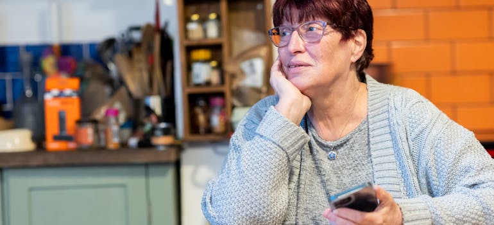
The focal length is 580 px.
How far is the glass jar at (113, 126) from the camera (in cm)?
238.9
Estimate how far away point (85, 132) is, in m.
2.381
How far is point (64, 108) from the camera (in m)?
2.467
